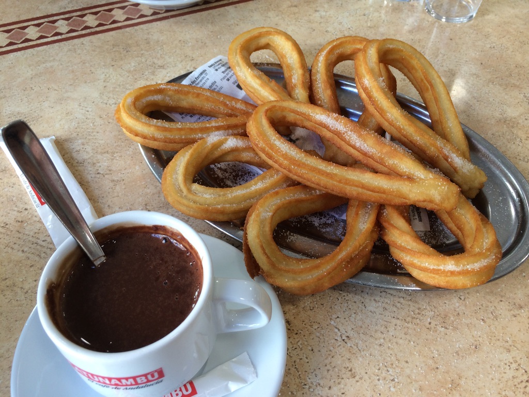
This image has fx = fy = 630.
**Question:** Next, the distance between the ring-shaped churro at pixel 355,145 and the pile of churro at pixel 329,173.
**Answer:** Around 1.1 inches

**Question:** bigger one? the pile of churro at pixel 329,173 vs the ring-shaped churro at pixel 355,145
**Answer:** The pile of churro

